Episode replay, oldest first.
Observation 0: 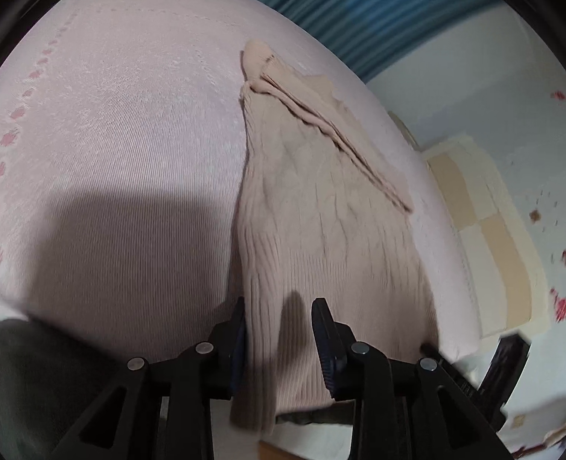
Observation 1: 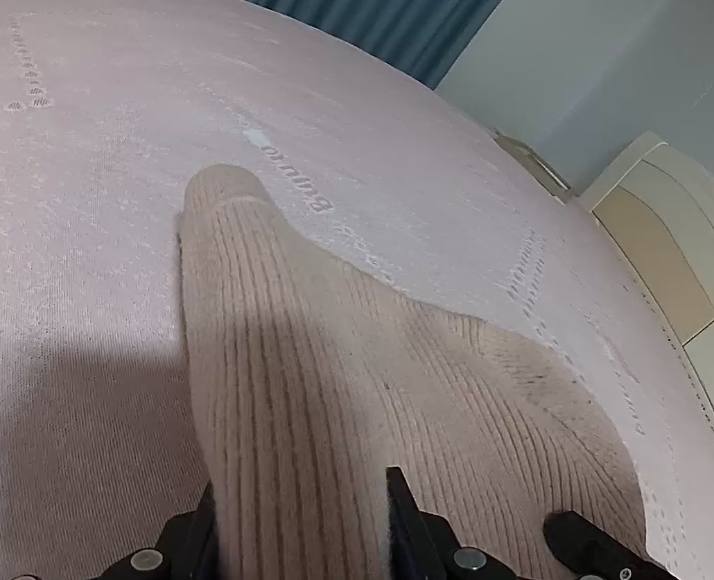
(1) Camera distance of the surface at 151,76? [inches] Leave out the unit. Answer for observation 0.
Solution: 6.2
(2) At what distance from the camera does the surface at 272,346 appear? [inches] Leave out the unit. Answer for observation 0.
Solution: 4.1
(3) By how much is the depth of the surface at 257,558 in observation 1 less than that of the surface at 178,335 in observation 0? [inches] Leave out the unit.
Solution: 1.0
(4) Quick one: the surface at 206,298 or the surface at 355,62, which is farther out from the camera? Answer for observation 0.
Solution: surface at 355,62
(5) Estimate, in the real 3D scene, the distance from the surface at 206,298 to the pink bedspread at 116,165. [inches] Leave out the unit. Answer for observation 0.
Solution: 4.0
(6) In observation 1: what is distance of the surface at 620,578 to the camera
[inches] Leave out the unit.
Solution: 4.2
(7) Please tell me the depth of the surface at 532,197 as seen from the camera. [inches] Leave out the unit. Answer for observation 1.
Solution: 40.1
